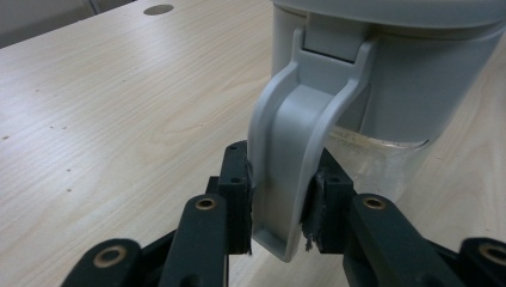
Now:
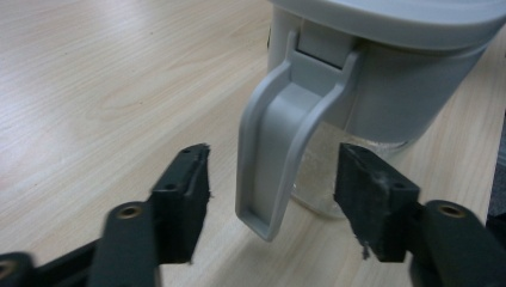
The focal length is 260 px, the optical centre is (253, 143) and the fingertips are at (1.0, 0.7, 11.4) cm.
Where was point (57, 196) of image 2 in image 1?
[134, 223]
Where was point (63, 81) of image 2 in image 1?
[125, 107]
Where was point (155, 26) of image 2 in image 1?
[204, 49]
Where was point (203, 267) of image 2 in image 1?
out of view
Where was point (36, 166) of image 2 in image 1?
[110, 192]
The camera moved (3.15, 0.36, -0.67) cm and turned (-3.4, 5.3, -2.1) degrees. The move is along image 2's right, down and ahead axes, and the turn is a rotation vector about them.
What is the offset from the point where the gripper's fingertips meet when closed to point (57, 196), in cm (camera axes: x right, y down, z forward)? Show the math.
Same point in image 1: (134, 223)
Lens distortion: small
Corrected for the turn = (134, 223) rotated by (3.4, -5.3, 2.1) degrees = (103, 205)
Disparity in x = 103 - 57 = 46 px
Pixels from centre = 103 - 253 = -150 px
Depth = (focal length × move right - pixels from centre × move ahead) / disparity = (260 × 3.15 - (-150) × (-0.67)) / 46 = (819 - 100.5) / 46 = 718.5 / 46 = 15.6 cm
Right of the camera = (x - centre x) × depth / focal length = (57 - 253) × 15.6 / 260 = -11.8 cm
Down from the camera = (y - centre y) × depth / focal length = (196 - 143) × 15.6 / 260 = 3.2 cm
From the fingertips = (right, down, depth) - fingertips = (-11.8, 3.2, 15.6) - (1.0, 0.7, 11.4) = (-12.8, 2.5, 4.2) cm
Between the fingers? no
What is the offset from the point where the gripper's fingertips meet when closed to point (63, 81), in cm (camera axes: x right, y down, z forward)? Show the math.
Same point in image 1: (125, 107)
Lens distortion: small
Corrected for the turn = (125, 107) rotated by (3.4, -5.3, 2.1) degrees = (94, 83)
Disparity in x = 94 - 63 = 31 px
Pixels from centre = 94 - 253 = -159 px
Depth = (focal length × move right - pixels from centre × move ahead) / disparity = (260 × 3.15 - (-159) × (-0.67)) / 31 = (819 - 106.53) / 31 = 712.47 / 31 = 23.0 cm
Right of the camera = (x - centre x) × depth / focal length = (63 - 253) × 23.0 / 260 = -16.8 cm
Down from the camera = (y - centre y) × depth / focal length = (81 - 143) × 23.0 / 260 = -5.5 cm
From the fingertips = (right, down, depth) - fingertips = (-16.8, -5.5, 23.0) - (1.0, 0.7, 11.4) = (-17.8, -6.2, 11.6) cm
Between the fingers? no
